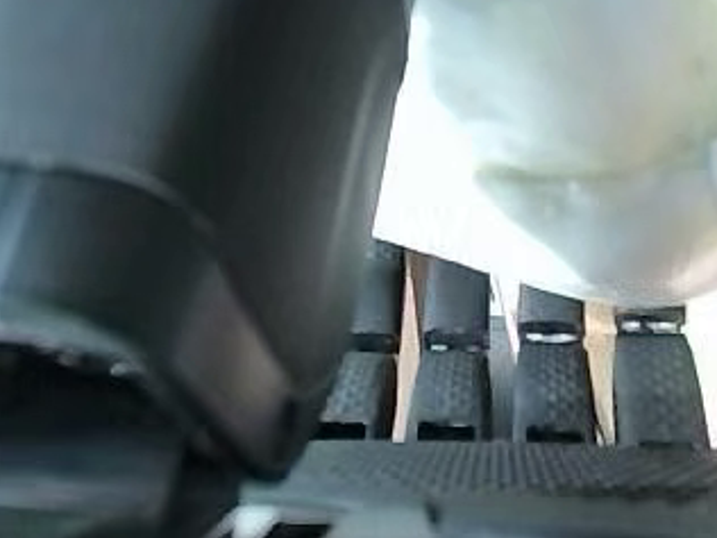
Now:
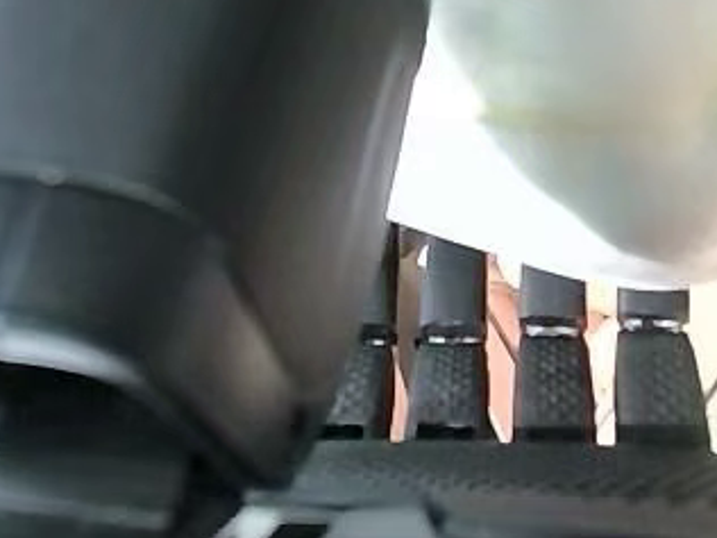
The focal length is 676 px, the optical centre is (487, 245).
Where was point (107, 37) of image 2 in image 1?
moved
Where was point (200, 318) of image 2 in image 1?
on the gripper
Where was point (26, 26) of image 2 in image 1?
moved
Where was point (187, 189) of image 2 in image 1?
on the gripper
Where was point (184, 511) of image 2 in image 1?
on the gripper
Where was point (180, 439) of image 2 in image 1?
on the gripper
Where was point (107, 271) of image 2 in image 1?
on the gripper
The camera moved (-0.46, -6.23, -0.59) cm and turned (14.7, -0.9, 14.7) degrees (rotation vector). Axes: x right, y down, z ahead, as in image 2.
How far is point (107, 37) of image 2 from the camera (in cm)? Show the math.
Match in image 1: it moved, so can't triangulate
Estimated depth ~ 5.2 cm
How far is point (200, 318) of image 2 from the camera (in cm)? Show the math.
Match in image 1: it moves with the camera, so can't triangulate
Estimated depth ~ 5.2 cm
